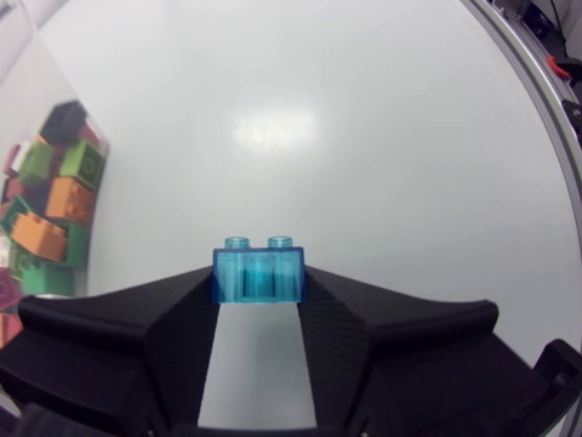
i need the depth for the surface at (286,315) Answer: 158 millimetres
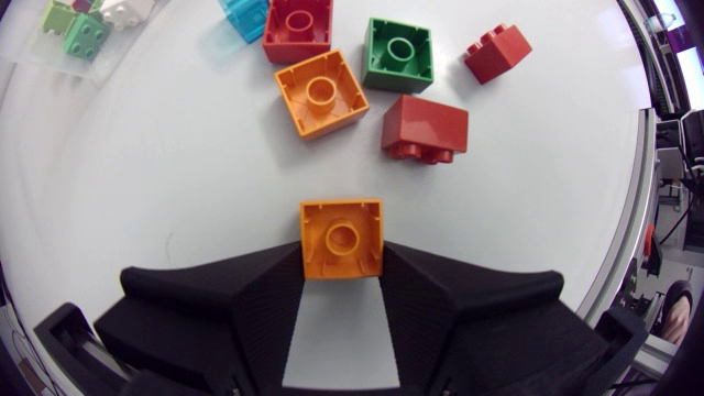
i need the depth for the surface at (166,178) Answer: 116 millimetres
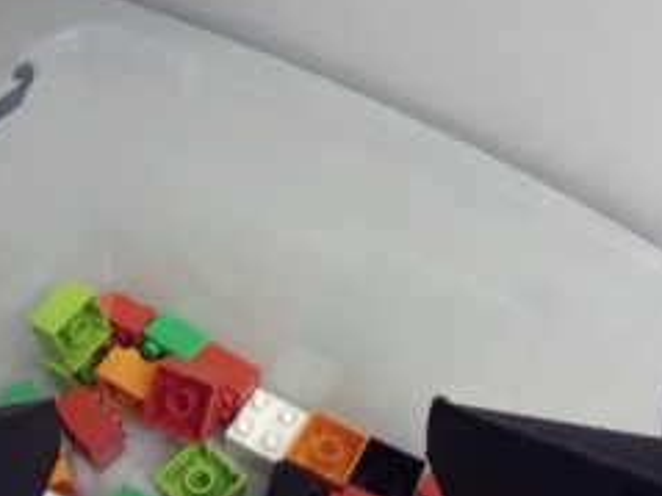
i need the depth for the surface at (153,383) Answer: 292 millimetres
